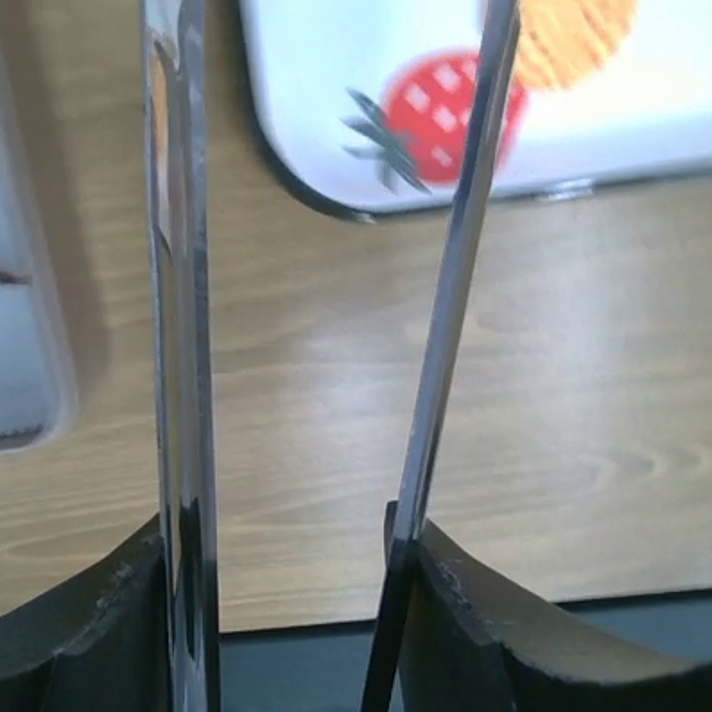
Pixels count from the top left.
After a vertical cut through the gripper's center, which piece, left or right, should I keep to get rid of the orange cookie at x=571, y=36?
Left

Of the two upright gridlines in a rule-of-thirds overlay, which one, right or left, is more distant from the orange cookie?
Left

